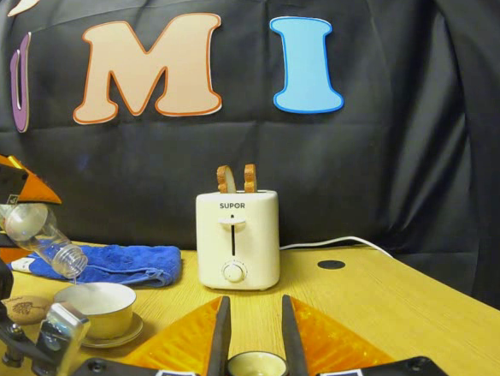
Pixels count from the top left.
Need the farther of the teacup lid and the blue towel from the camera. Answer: the blue towel
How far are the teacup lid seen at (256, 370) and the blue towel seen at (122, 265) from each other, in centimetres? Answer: 40.7cm
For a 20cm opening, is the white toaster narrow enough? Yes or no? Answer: yes
